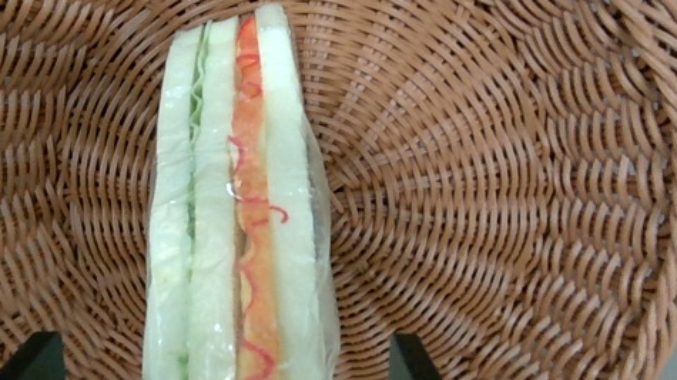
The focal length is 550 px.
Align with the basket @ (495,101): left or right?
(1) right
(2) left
1
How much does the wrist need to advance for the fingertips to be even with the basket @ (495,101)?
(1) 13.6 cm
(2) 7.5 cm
2
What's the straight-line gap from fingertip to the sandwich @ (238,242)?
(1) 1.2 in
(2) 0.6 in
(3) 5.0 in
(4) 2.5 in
1
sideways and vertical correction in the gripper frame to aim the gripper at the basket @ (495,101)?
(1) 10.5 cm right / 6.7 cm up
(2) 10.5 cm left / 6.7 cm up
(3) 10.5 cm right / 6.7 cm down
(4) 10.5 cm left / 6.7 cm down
1
